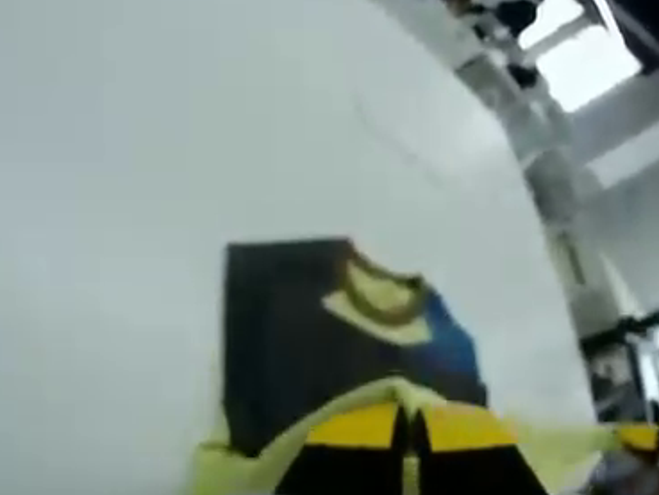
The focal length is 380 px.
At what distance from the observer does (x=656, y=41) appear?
10.051 ft

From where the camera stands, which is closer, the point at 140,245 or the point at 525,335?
the point at 140,245

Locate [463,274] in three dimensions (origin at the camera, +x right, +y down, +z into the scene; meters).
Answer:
(0.200, 0.041, 0.545)

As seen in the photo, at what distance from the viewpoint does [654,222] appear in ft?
11.92

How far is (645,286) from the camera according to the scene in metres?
3.56

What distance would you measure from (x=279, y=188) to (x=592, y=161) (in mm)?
4406

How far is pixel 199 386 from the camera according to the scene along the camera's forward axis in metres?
0.23

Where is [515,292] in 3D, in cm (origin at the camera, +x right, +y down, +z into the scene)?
(34.8, 8.6, 65.4)

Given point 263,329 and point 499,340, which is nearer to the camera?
point 263,329

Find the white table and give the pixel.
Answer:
(50, 151)

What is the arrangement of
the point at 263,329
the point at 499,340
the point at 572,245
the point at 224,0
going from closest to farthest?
the point at 263,329, the point at 224,0, the point at 499,340, the point at 572,245

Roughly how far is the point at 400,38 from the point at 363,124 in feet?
1.65

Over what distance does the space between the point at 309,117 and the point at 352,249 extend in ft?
0.61

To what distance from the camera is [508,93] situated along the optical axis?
7.704 feet

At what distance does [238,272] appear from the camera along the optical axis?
0.29m

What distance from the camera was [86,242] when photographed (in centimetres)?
22.2

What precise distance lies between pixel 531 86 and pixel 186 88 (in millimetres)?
3151

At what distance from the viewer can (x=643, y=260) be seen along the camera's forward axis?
3665 mm
